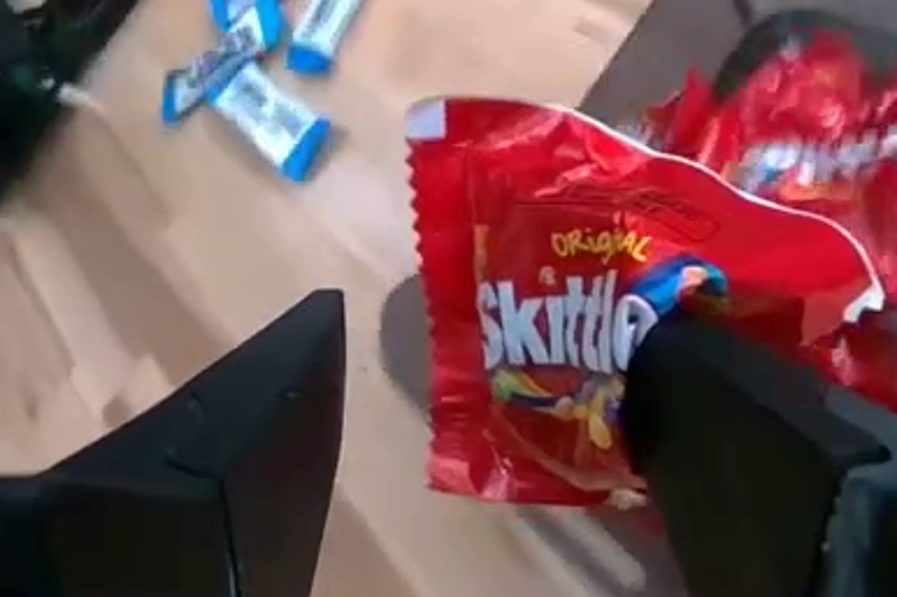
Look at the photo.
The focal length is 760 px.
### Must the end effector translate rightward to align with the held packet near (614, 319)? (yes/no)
Yes.

